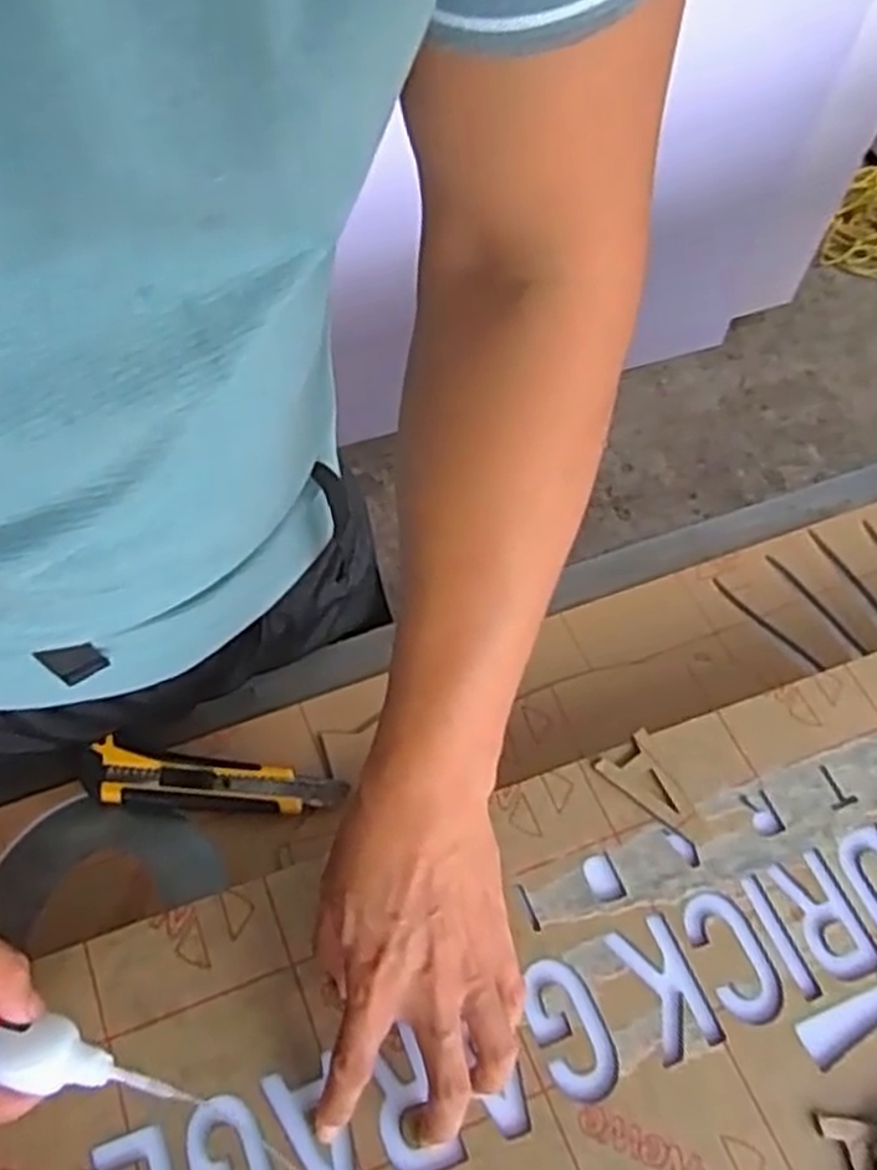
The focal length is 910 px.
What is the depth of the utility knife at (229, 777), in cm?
56.4
